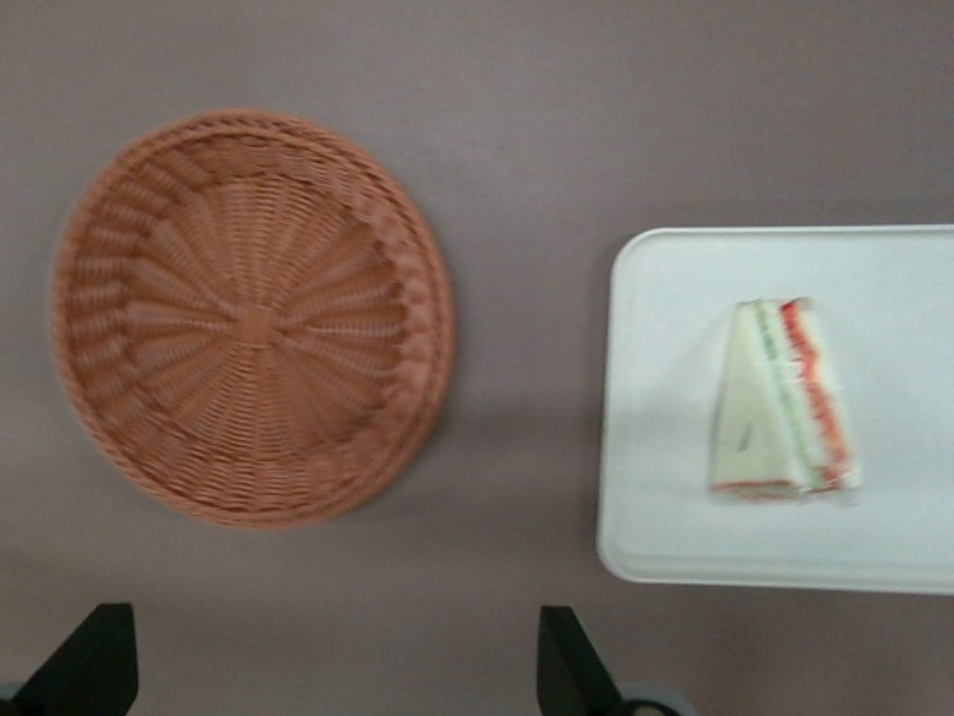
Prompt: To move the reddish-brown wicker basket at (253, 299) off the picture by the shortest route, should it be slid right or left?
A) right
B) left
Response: B)

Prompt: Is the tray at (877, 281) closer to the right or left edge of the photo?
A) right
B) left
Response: A)

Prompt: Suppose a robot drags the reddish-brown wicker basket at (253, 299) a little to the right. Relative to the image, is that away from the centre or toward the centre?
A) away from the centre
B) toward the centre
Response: B)

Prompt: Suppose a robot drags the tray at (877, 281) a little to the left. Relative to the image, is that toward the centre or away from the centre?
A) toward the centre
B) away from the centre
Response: A)

